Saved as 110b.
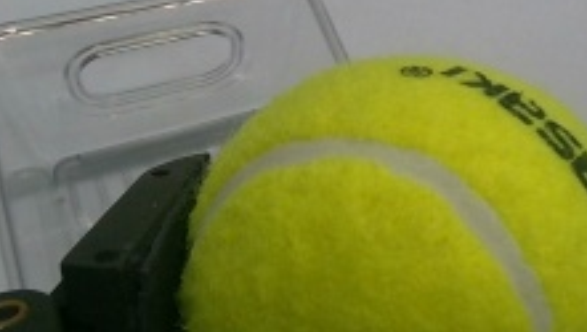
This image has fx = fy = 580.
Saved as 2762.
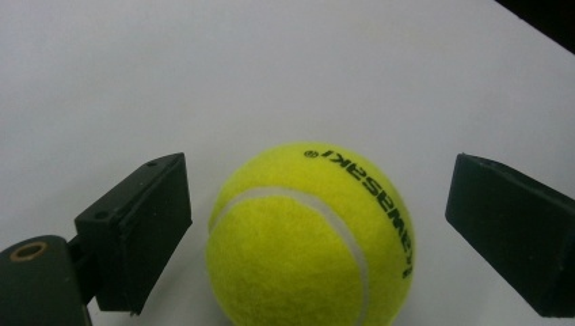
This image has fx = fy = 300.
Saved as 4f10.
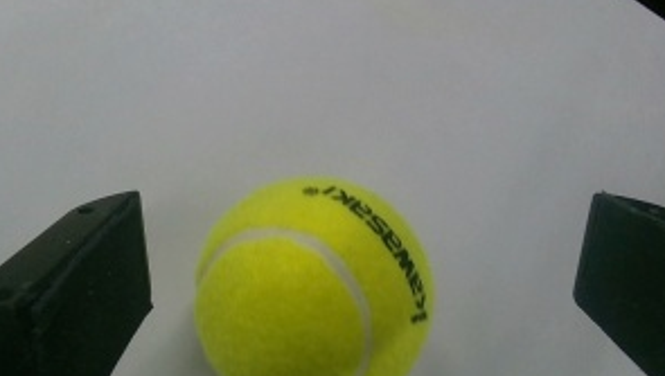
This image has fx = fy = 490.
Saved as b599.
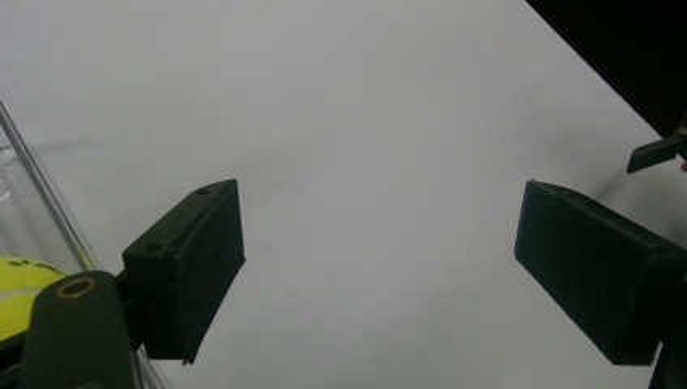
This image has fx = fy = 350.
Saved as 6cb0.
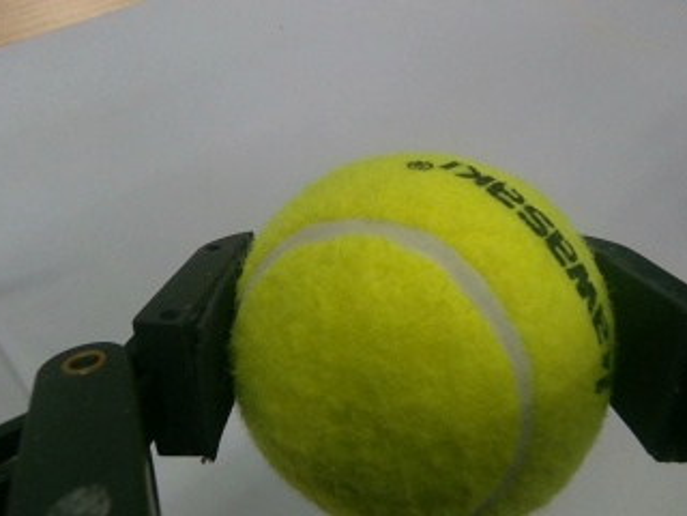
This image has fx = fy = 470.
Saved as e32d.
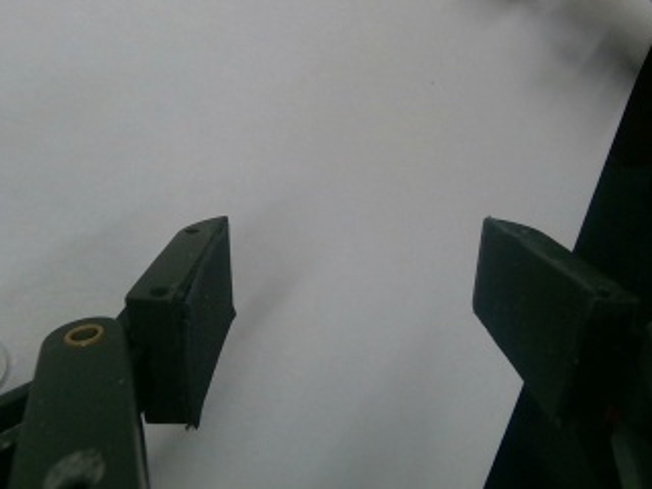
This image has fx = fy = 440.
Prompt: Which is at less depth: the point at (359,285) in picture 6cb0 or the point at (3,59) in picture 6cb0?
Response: point at (359,285) in picture 6cb0

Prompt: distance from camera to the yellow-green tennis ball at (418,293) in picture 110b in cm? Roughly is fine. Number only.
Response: 5

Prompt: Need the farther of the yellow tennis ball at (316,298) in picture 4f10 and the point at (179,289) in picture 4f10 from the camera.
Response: point at (179,289) in picture 4f10

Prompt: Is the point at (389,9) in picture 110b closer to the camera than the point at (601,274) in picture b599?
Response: No

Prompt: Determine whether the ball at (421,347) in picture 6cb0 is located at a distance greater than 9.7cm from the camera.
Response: No

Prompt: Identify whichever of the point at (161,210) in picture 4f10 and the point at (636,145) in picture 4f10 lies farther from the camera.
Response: point at (636,145) in picture 4f10

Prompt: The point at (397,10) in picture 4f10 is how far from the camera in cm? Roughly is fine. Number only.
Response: 25

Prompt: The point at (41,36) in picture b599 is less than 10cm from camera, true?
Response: No

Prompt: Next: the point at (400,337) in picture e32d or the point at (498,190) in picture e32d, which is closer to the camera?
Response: point at (400,337) in picture e32d

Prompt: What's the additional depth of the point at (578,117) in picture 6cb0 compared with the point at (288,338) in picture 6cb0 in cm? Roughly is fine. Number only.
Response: 26

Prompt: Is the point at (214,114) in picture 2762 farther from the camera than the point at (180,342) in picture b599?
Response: Yes

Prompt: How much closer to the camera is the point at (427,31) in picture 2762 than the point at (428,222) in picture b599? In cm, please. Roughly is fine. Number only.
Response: 5

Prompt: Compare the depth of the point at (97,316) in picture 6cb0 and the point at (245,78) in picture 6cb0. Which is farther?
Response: point at (245,78) in picture 6cb0

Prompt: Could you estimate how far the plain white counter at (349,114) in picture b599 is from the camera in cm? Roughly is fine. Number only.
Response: 29

